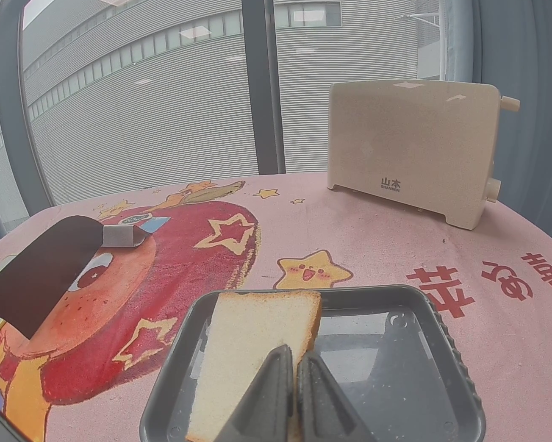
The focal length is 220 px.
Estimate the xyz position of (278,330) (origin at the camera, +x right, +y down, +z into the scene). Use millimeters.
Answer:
(0, 49, 93)

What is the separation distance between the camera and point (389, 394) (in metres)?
0.080

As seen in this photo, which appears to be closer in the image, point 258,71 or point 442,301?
point 442,301

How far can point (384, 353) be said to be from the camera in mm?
101

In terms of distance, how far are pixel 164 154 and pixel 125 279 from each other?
84.9 cm

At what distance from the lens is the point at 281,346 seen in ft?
0.283

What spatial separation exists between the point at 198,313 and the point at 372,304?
0.116 meters

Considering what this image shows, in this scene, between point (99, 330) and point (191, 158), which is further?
point (191, 158)

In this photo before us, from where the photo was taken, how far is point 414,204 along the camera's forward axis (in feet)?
0.794

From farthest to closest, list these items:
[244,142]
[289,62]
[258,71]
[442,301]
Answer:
[244,142], [289,62], [258,71], [442,301]

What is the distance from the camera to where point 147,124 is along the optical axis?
834 millimetres

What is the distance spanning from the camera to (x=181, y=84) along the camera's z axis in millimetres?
751

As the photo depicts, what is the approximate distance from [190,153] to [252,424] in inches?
38.00

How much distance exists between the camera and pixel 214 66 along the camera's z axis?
28.07 inches

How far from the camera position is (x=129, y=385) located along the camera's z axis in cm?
9.7

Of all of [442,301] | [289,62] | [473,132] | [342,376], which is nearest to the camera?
[342,376]

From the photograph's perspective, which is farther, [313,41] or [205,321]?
[313,41]

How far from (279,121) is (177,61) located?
0.475 meters

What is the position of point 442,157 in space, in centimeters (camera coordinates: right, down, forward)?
(18.1, -7.4, 20.0)

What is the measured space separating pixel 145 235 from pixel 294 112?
0.657 m

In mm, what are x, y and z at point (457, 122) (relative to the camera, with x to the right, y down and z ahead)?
(185, -108, 175)

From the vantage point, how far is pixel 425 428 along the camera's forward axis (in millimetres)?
59

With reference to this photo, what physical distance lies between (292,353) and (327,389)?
0.025m
